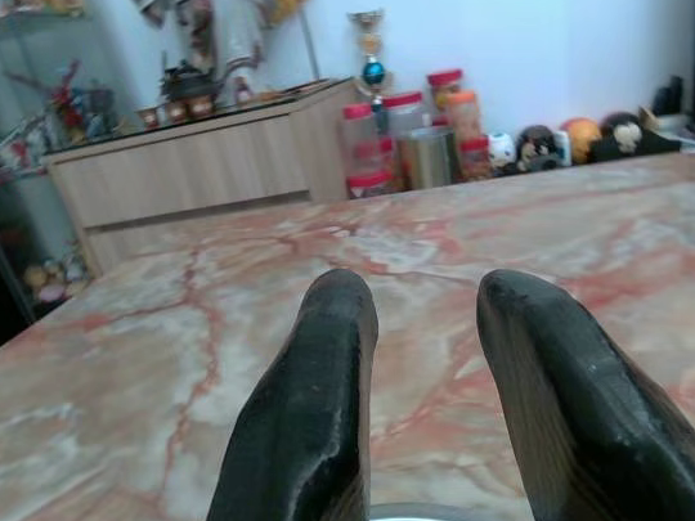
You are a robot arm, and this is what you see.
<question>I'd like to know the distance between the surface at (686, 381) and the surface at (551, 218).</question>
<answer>about 32.7cm</answer>
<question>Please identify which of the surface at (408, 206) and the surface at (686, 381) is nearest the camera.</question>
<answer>the surface at (686, 381)</answer>
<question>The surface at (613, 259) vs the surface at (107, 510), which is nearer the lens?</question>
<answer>the surface at (107, 510)</answer>
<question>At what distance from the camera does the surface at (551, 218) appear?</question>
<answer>about 60.7cm</answer>
